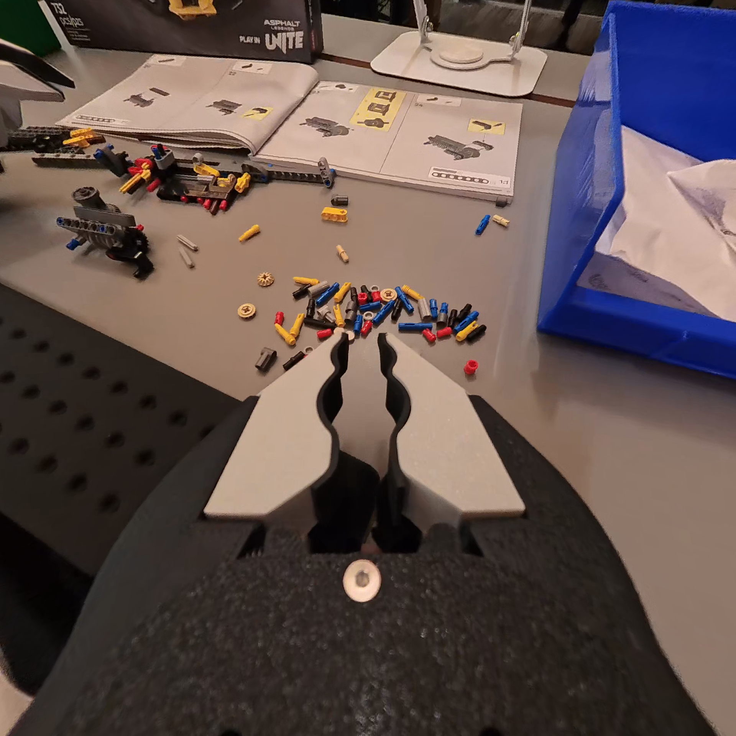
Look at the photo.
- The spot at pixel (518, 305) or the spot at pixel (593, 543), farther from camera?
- the spot at pixel (518, 305)
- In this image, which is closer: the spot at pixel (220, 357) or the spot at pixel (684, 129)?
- the spot at pixel (220, 357)
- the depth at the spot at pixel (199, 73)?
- 41.3 cm
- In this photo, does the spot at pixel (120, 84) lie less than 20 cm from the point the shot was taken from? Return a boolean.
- false
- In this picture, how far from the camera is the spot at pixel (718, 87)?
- 26.9 cm
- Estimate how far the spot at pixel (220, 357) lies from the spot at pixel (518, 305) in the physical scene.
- 21.9 cm
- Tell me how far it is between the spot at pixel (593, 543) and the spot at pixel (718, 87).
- 43.7 cm
